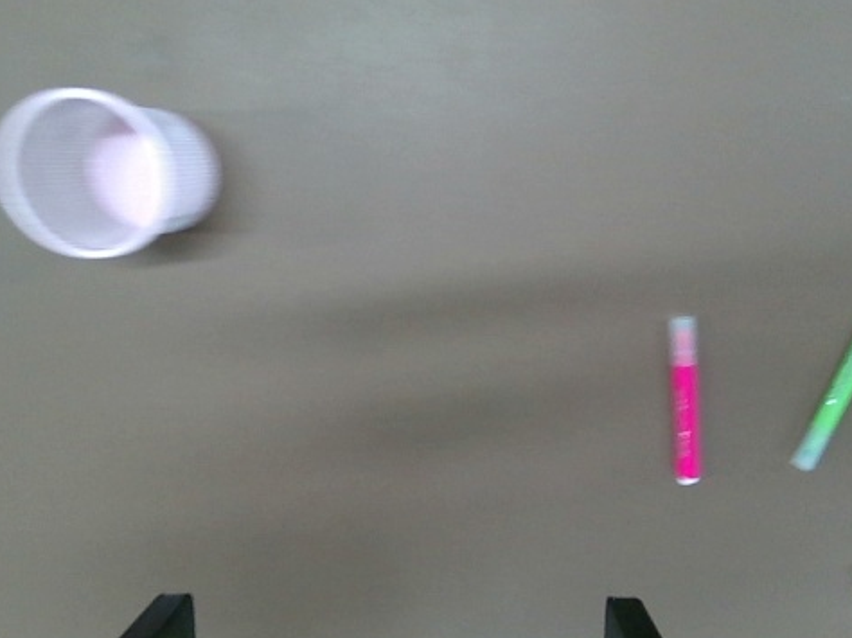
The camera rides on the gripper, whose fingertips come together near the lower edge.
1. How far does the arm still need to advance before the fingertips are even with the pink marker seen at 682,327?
0.353 meters.
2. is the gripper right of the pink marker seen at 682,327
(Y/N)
N.
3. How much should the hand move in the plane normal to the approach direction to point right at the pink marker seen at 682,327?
Right 0.183 meters / up 0.047 meters.
